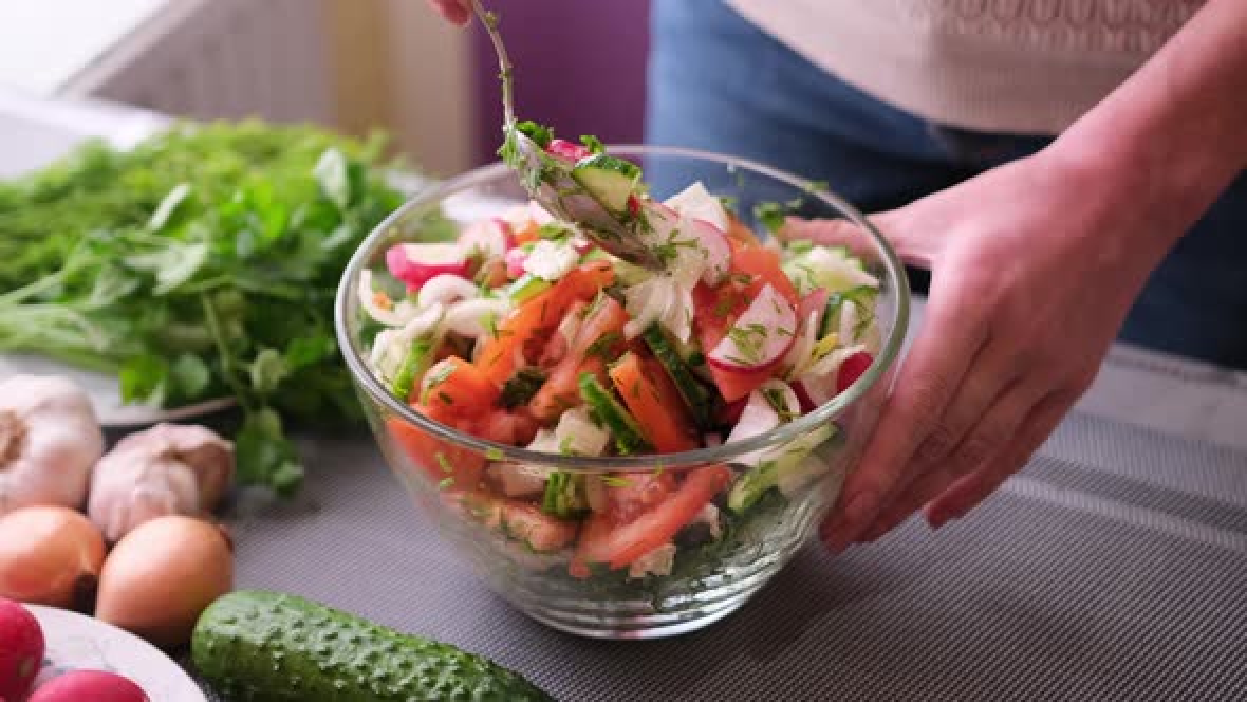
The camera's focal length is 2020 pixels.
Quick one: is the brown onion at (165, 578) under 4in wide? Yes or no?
Yes.
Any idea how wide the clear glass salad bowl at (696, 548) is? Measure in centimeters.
Close to 18.2cm.
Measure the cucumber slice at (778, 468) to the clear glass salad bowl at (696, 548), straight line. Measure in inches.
My estimate is 1.6in.
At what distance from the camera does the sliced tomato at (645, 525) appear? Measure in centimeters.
69.6cm, roughly.
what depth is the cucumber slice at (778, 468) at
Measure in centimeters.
Somewhere near 70.8cm.
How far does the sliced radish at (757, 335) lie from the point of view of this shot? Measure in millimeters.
It's 718mm away.
